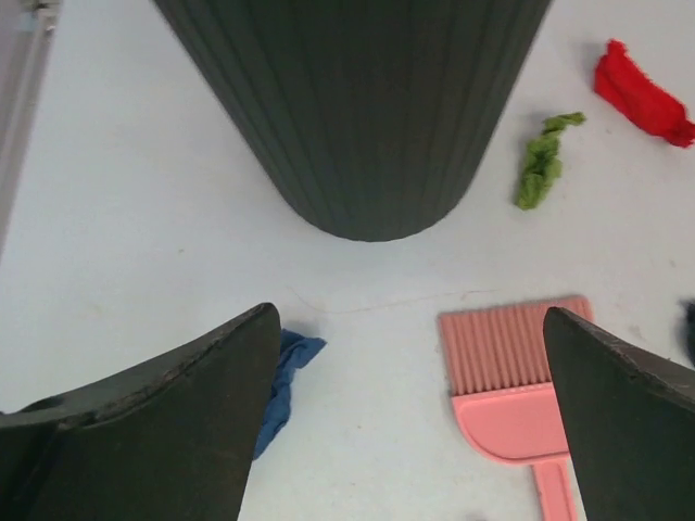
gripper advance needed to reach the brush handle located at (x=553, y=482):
0.006 metres
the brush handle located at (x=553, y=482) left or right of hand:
right
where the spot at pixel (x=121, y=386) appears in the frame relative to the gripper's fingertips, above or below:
below
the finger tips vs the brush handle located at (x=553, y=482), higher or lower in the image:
higher
